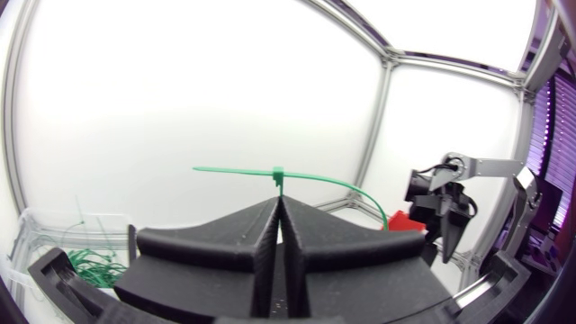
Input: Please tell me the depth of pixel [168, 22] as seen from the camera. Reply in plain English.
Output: The depth is 34.4 centimeters.
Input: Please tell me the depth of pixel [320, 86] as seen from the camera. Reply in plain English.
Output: The depth is 66.7 centimeters.
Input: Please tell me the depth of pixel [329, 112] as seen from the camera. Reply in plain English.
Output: The depth is 73.1 centimeters.
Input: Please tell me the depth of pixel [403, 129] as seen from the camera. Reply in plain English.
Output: The depth is 80.9 centimeters.
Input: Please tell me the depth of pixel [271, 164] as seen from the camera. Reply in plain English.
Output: The depth is 64.2 centimeters.
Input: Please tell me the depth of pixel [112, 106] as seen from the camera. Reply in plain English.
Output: The depth is 32.8 centimeters.
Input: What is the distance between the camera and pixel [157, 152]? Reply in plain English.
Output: The camera is 42.4 centimeters from pixel [157, 152].
